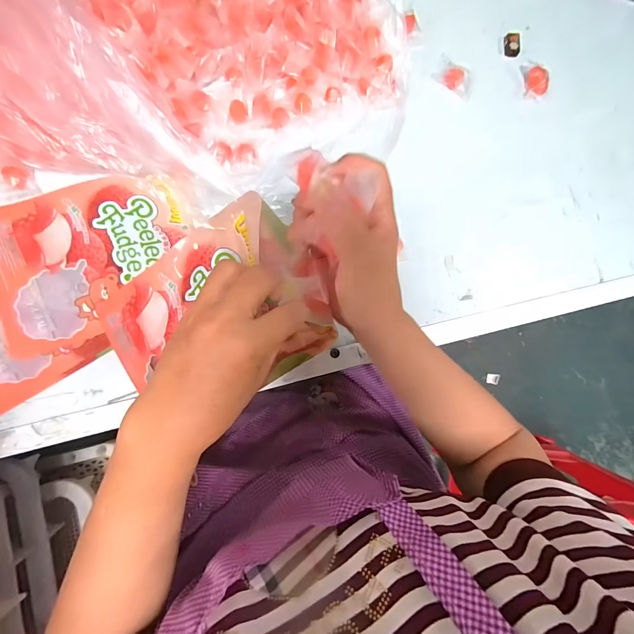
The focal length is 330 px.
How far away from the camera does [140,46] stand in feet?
1.104

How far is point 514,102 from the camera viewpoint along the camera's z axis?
1.346 feet

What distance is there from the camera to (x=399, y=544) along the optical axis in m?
0.213

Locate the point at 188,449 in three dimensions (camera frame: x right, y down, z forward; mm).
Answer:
(-82, 85, 212)

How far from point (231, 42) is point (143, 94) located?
5.35 inches

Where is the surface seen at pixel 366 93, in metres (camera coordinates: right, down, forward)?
(0.057, -0.260, 0.386)

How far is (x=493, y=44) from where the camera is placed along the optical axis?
1.398 feet

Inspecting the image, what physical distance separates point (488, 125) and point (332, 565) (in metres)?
0.478

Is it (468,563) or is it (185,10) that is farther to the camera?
(185,10)

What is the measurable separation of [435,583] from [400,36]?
50.5 cm

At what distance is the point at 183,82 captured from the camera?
1.168 feet

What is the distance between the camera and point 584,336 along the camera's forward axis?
1.085 m

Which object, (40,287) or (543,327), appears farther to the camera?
(543,327)

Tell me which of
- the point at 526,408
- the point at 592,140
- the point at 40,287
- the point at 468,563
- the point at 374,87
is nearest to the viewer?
the point at 468,563

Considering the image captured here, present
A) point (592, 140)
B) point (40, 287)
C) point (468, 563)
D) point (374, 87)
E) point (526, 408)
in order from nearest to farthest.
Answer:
1. point (468, 563)
2. point (40, 287)
3. point (374, 87)
4. point (592, 140)
5. point (526, 408)

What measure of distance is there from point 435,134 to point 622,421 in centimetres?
127.0

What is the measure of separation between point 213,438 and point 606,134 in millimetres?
578

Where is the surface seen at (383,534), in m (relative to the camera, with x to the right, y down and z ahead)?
(0.044, 0.145, 0.222)

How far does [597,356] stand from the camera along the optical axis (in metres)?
1.087

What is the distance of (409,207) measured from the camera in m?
0.394

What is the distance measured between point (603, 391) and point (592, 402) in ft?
0.175

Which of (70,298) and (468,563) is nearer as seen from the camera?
(468,563)

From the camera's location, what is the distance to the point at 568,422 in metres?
1.070
